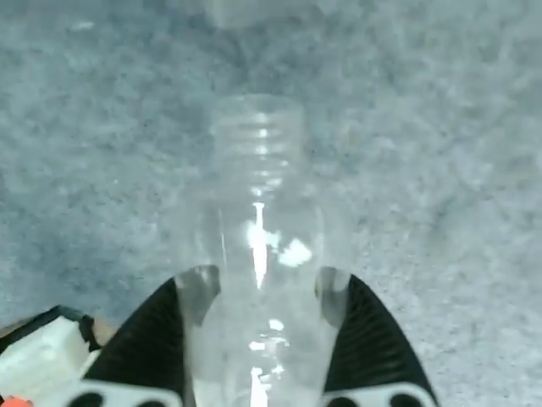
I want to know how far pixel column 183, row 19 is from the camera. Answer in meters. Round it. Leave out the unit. 0.12
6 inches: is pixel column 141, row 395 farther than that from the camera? nope
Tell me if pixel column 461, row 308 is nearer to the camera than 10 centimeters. nope
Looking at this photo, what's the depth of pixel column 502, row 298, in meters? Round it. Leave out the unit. 0.16
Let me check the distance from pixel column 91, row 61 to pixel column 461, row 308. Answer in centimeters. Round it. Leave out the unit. 18
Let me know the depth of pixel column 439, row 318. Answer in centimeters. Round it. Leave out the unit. 17
